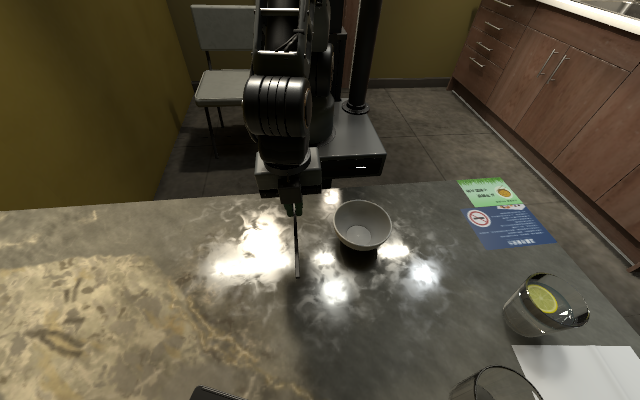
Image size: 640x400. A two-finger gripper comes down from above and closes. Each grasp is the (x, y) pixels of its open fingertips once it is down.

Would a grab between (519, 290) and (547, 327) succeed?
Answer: No

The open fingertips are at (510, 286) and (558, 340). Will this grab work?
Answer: Yes

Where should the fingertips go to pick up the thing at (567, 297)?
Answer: [[509, 286], [560, 339]]

